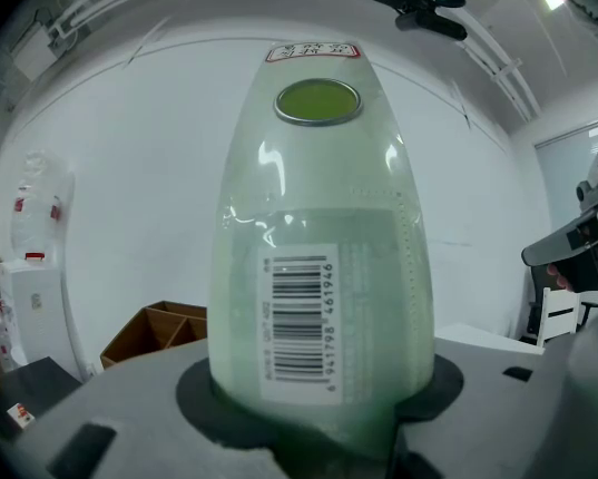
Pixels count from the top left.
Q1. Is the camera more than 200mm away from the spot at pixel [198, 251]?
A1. yes

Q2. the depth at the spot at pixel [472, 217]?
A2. 66.9cm from the camera.

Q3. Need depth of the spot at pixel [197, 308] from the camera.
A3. The spot at pixel [197, 308] sits about 29.6cm away.

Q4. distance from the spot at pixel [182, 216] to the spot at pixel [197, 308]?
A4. 36.2cm

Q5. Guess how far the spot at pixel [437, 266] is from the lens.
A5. Roughly 60.8cm from the viewpoint.

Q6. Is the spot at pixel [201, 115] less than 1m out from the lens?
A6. yes

